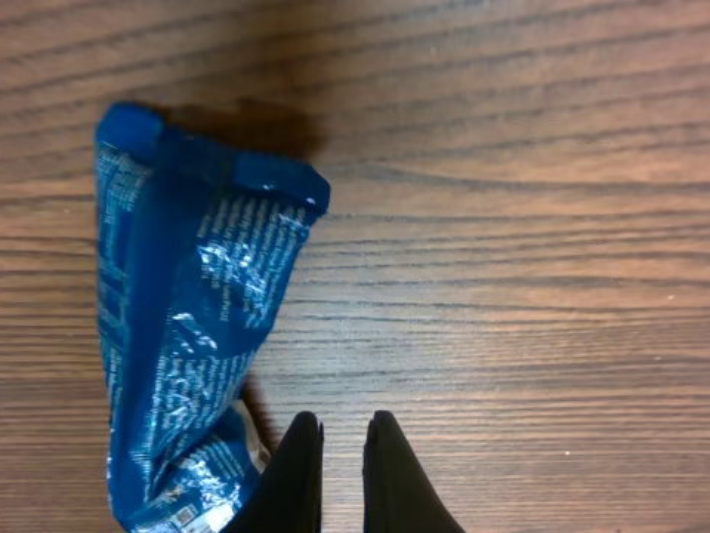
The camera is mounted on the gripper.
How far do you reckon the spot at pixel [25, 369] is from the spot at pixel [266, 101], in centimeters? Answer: approx. 13.1cm
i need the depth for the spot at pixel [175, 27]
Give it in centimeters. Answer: approx. 11.9cm
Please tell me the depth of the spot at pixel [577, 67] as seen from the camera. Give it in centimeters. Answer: approx. 12.5cm
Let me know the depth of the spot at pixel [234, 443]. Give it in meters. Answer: approx. 0.152m
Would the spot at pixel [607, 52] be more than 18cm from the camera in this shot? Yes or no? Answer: no
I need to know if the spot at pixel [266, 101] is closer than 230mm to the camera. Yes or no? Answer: yes
